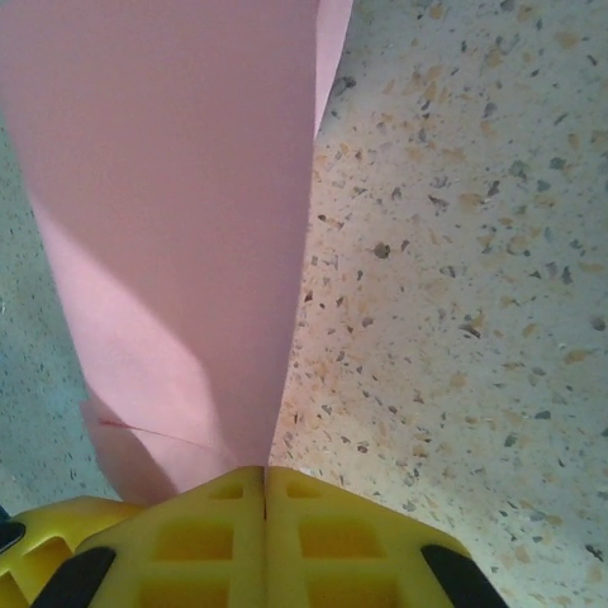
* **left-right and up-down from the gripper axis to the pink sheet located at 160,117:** Left 27 millimeters, up 60 millimeters
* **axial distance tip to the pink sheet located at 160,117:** 69 millimeters
